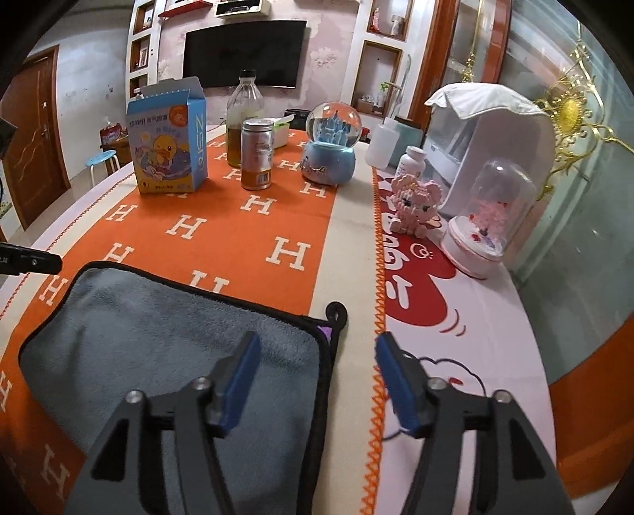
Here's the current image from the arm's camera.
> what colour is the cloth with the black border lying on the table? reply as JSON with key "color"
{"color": "grey"}
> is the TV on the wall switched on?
No, its screen is dark.
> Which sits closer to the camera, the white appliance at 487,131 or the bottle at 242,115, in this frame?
Pretty sure it's the white appliance.
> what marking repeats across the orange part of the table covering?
A white letter H is repeated across it.
